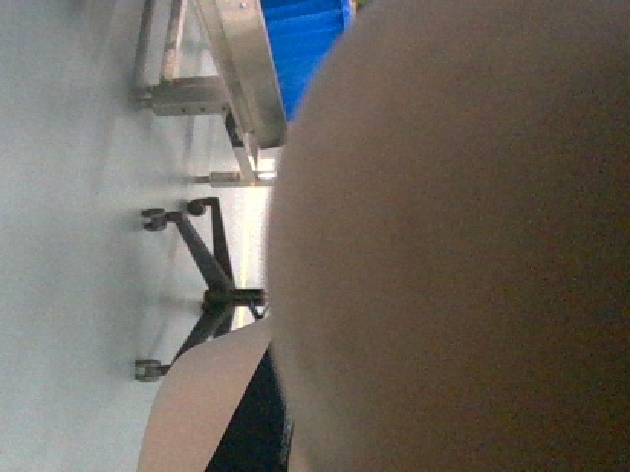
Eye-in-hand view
* **estimated depth of point (357, 51):** 2.6 inches
* **range to point (367, 367):** 2.5 inches
* **farther item, point (353, 274) vs point (251, 25):** point (251, 25)
* **real distance point (251, 25) to point (435, 19):** 36.2 inches
